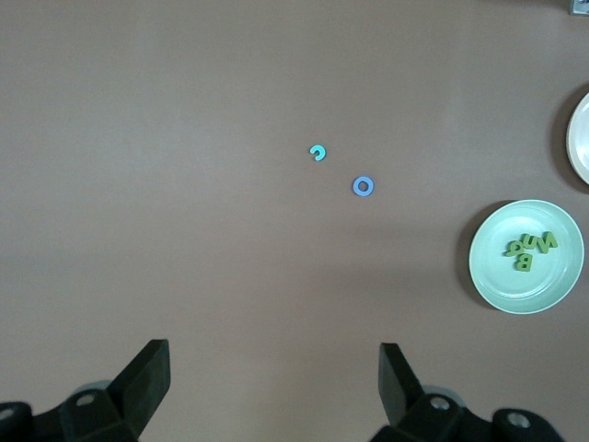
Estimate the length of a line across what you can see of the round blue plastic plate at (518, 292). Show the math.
Physical span ≈ 19.8 cm
Edge pixels: (526, 200), (526, 313)
Span in the image = 313 - 200 = 113 px
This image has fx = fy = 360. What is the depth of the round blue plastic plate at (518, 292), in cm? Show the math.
Depth = focal length * physical span / span in the image = 360 * 19.8 / 113 = 63.1 cm
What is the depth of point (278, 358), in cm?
63.4
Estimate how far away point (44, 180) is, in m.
0.59
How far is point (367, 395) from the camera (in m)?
0.65
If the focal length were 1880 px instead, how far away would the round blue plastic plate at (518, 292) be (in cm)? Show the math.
Depth = focal length * physical span / span in the image = 1880 * 19.8 / 113 = 329.4 cm
